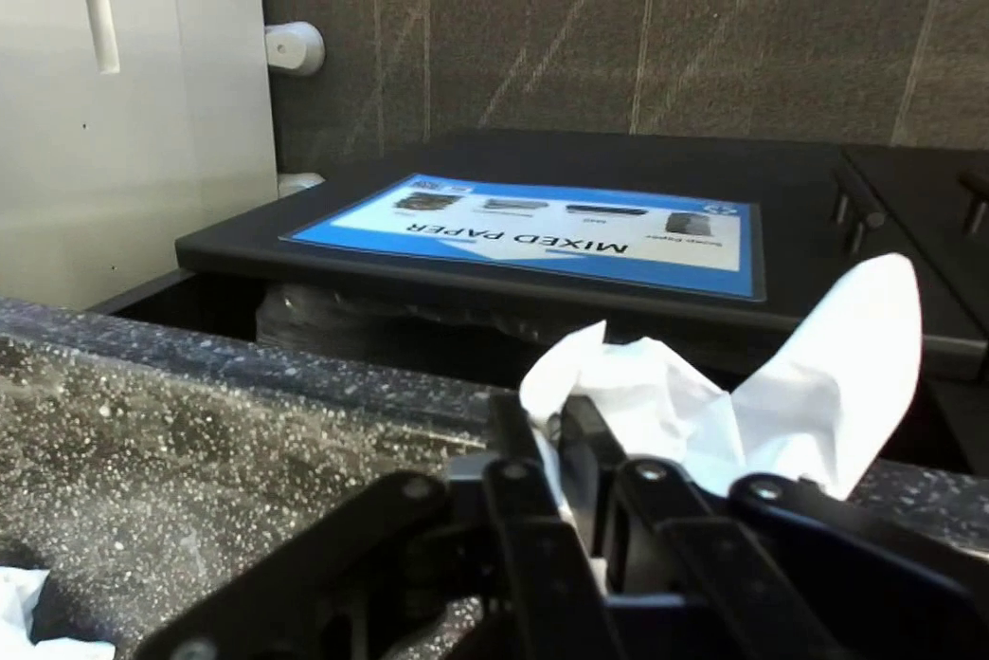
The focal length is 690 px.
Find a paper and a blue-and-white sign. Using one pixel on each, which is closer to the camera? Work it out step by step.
Paper: pixel (803, 423), depth ≈ 15.8 cm
Blue-and-white sign: pixel (660, 240), depth ≈ 44.7 cm
Compare the depths: 15.8 < 44.7
Answer: paper
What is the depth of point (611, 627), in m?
0.08
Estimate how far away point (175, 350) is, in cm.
27.5
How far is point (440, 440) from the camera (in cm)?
22.0
